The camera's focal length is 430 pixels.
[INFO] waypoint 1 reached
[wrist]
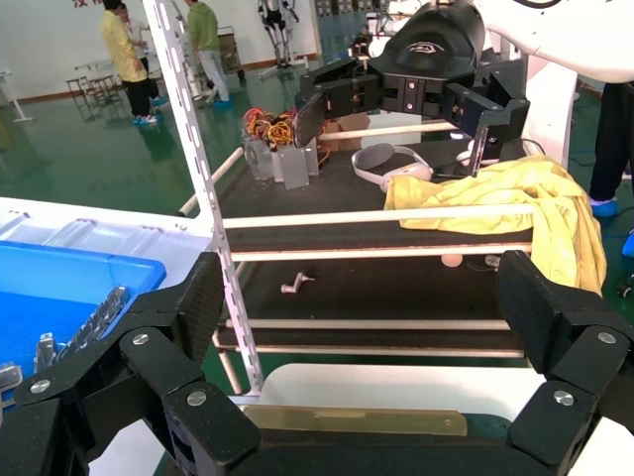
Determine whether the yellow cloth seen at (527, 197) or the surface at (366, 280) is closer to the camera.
yellow cloth seen at (527, 197)
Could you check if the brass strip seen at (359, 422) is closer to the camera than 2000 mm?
Yes.
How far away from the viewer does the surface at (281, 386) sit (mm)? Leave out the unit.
789
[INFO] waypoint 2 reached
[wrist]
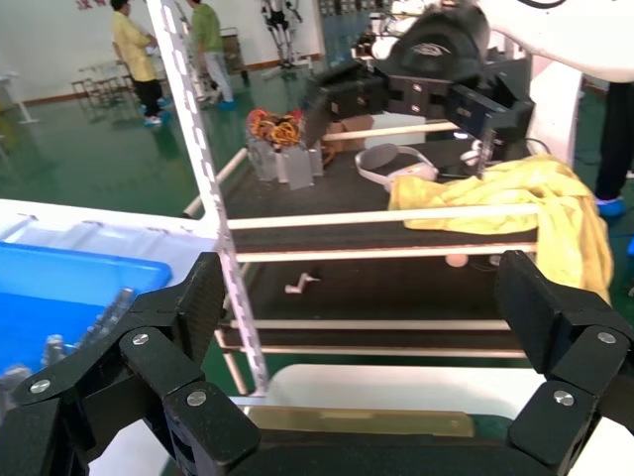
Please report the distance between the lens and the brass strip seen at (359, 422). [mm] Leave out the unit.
685
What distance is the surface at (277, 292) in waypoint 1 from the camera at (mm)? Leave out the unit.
1701
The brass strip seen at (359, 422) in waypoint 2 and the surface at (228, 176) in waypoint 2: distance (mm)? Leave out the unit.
1226
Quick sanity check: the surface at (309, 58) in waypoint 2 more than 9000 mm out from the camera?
No.
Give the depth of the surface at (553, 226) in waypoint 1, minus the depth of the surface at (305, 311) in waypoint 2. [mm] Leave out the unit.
-749
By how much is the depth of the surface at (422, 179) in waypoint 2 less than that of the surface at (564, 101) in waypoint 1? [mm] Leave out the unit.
276
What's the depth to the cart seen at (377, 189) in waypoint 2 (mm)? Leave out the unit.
1444
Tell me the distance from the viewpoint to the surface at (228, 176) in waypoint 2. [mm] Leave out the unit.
1706
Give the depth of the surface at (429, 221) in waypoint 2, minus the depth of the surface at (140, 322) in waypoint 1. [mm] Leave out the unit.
975
